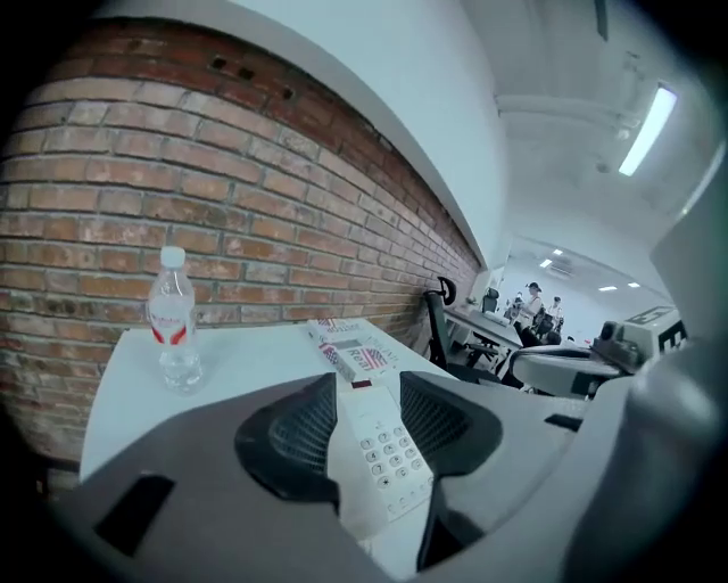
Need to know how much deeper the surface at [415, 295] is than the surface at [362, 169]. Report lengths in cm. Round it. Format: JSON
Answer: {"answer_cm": 59}
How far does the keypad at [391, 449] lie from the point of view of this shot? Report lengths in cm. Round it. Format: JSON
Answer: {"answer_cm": 19}
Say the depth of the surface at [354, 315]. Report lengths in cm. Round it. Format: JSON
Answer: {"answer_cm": 74}
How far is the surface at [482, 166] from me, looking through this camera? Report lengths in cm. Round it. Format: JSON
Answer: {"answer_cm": 92}
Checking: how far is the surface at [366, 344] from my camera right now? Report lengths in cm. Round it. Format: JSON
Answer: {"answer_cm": 49}
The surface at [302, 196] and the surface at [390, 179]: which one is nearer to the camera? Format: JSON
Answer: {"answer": "surface at [302, 196]"}
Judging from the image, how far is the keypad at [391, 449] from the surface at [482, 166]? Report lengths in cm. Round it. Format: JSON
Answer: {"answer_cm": 154}
